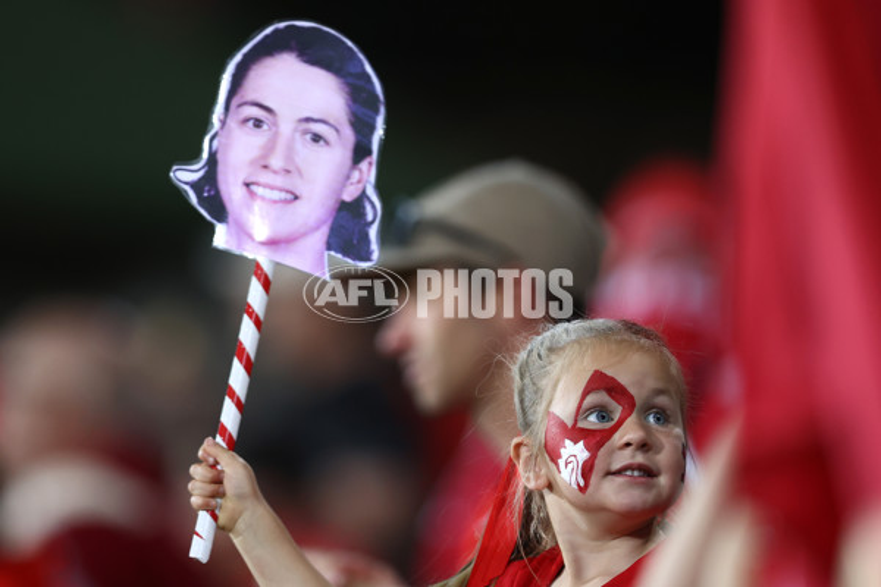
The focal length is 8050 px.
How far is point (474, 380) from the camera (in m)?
7.38
